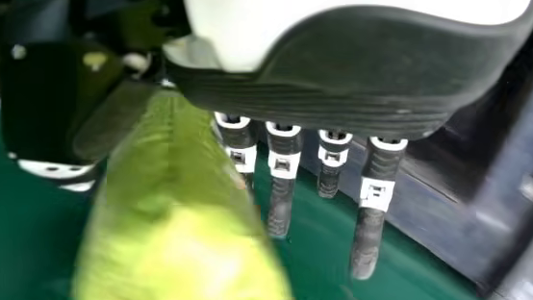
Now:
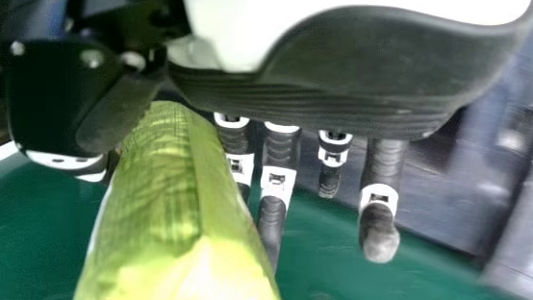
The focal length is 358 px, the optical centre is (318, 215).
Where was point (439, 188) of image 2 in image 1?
[457, 217]
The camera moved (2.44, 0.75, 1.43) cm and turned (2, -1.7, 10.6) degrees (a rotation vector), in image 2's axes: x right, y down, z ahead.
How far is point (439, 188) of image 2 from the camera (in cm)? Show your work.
Match in image 1: (457, 217)
Lens distortion: too large to triangulate
Depth ≈ 20.5 cm
